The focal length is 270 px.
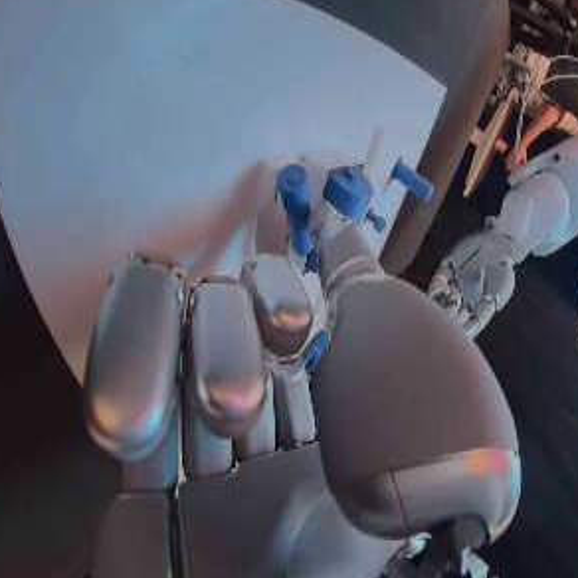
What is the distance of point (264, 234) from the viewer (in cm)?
15.7

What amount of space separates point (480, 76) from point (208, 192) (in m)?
0.528

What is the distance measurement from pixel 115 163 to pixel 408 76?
0.228m

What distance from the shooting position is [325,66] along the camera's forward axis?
0.419ft

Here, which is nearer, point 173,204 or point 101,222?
point 101,222

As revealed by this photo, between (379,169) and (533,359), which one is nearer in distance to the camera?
(379,169)

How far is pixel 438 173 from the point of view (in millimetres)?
443

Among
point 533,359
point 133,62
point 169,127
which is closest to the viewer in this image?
point 133,62

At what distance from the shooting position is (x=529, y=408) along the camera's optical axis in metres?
0.898

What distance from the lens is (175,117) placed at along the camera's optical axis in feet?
0.297

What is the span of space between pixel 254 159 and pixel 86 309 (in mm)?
98

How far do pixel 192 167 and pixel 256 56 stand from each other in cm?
4.8

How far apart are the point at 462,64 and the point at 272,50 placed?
0.328 m

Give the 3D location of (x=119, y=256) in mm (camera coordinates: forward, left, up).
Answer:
(102, 73, 11)

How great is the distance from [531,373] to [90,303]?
1.710m

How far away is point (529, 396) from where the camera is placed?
937mm

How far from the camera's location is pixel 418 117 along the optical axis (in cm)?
24.2

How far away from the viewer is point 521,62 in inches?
27.01

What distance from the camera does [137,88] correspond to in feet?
0.244

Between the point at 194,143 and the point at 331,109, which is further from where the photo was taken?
the point at 331,109

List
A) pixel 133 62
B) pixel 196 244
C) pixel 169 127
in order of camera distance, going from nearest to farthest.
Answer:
1. pixel 133 62
2. pixel 169 127
3. pixel 196 244

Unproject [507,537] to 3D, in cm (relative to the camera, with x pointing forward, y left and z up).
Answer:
(57.8, -76.5, -72.7)

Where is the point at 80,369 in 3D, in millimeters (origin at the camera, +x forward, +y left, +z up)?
(106, 103, -31)
